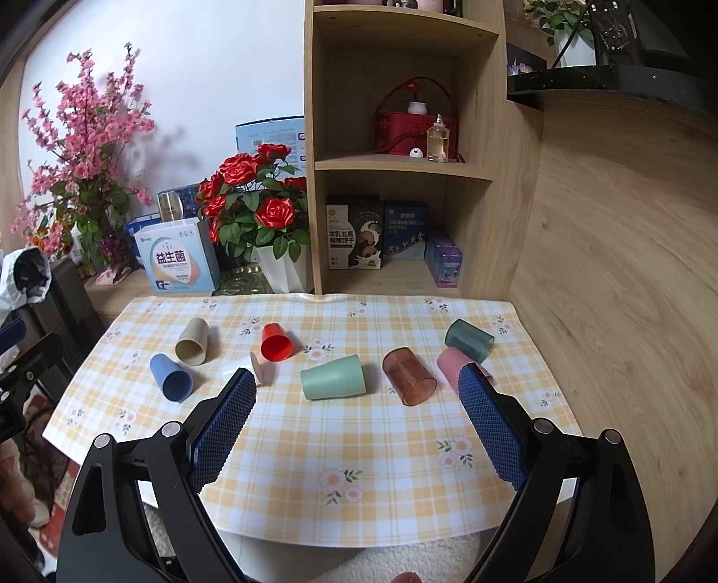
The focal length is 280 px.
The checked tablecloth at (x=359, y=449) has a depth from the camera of 39.4 centimeters.
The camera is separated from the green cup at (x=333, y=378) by 45.0 centimeters.
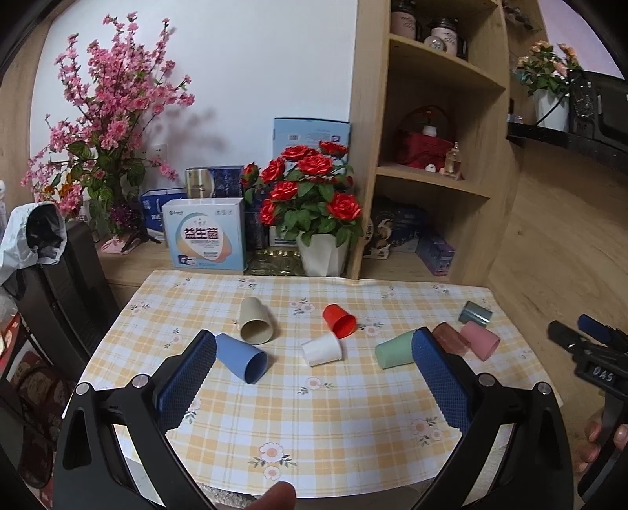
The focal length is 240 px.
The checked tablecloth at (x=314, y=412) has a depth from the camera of 37.2 centimeters.
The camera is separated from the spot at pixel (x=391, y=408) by 37.8 centimeters.
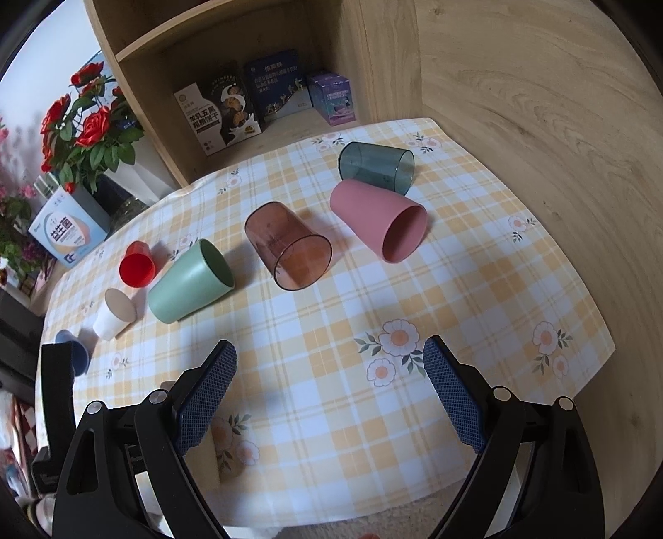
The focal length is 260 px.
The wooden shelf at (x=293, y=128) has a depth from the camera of 58.5 centimeters.
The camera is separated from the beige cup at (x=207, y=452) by 18.6 centimeters.
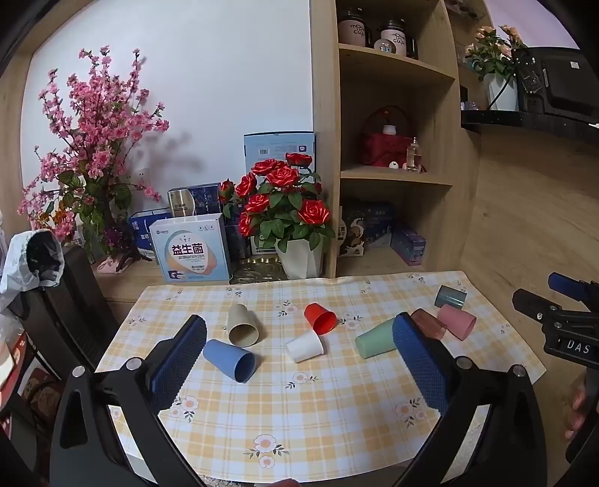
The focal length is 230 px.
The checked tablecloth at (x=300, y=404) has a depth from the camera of 37.2 centimeters.
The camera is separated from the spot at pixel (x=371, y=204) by 94.9 centimeters.
